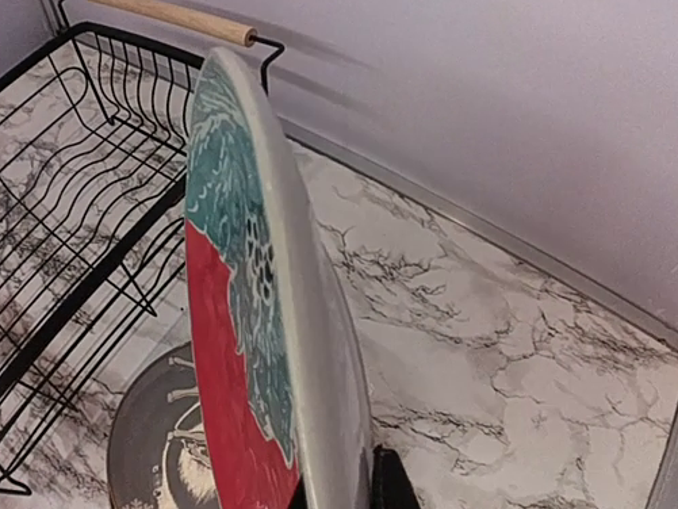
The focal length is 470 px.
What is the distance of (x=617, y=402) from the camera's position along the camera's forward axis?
0.40 m

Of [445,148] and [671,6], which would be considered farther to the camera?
[445,148]

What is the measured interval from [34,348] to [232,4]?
1.388 feet

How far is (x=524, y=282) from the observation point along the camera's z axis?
18.31 inches

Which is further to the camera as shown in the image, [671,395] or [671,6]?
[671,395]

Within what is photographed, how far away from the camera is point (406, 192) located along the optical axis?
1.712 feet

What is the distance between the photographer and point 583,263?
46.8 cm

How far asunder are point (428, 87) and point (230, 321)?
0.35 metres

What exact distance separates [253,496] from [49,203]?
1.649 feet

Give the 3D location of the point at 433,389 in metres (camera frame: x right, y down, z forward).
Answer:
(0.086, 0.122, 0.405)

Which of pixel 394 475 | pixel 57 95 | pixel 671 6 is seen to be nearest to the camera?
pixel 394 475

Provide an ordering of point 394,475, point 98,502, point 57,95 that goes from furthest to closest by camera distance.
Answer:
1. point 57,95
2. point 98,502
3. point 394,475

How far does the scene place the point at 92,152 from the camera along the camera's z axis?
21.51 inches

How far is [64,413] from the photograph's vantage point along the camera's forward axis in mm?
375

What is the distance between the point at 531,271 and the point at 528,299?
3.5 centimetres

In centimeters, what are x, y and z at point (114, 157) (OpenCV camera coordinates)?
(-28.8, -12.2, 54.1)

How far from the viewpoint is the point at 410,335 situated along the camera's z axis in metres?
0.43

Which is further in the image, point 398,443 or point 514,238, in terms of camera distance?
point 514,238

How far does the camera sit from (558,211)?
442mm

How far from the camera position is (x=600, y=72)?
0.31 m

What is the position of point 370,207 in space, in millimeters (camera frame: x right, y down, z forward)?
(34, -51, 508)

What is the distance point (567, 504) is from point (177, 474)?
1.108ft

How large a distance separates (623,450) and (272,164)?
1.509 feet
